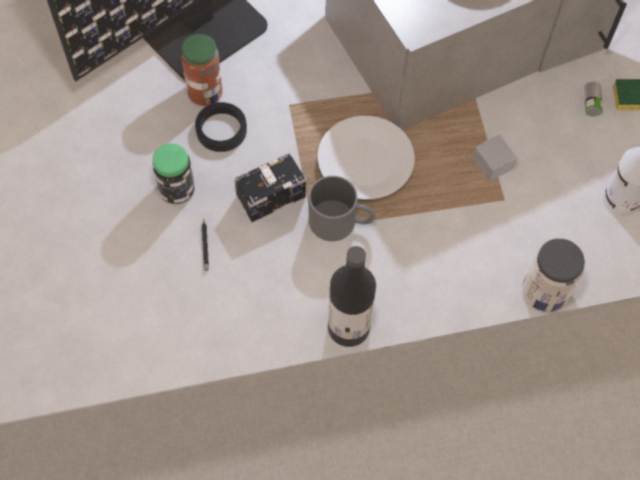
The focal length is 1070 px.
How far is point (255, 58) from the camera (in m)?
2.154
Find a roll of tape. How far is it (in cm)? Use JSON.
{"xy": [216, 110], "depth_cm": 208.2}
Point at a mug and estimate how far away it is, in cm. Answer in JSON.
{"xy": [335, 203], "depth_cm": 200.5}
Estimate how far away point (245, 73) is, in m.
2.138
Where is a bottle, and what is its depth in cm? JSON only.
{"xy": [351, 300], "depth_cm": 170.8}
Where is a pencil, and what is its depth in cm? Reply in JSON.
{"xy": [205, 246], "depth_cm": 195.7}
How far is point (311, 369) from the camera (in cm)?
264.7
